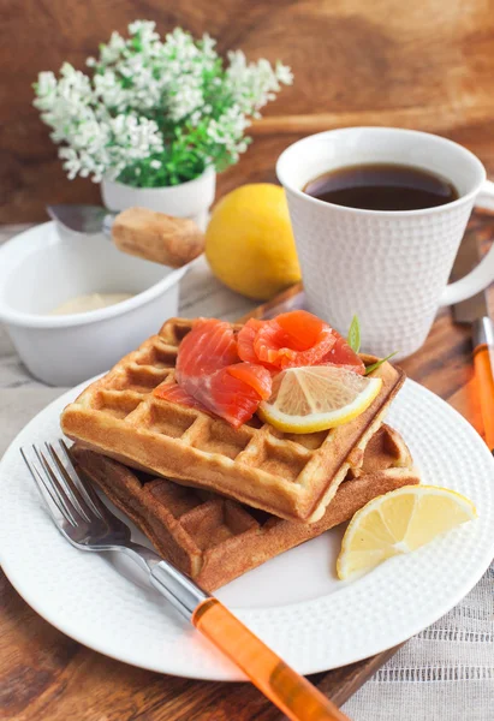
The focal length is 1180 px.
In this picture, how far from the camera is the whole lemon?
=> 24.8 in
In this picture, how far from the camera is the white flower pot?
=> 26.0 in
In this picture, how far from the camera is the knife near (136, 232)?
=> 23.6 in
